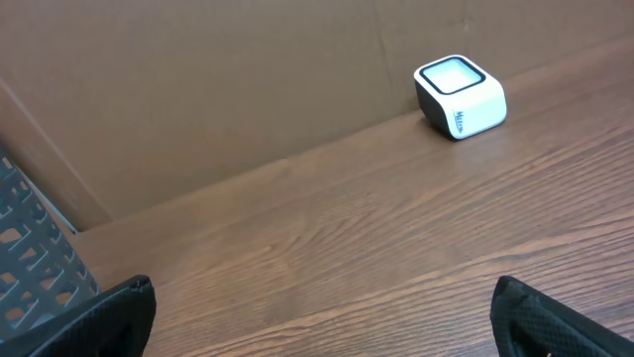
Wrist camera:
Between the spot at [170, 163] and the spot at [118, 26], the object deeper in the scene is the spot at [170, 163].
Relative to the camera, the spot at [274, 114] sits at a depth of 0.614 m.
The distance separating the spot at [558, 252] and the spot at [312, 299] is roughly 0.221 m.
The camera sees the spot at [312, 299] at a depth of 0.316 m.
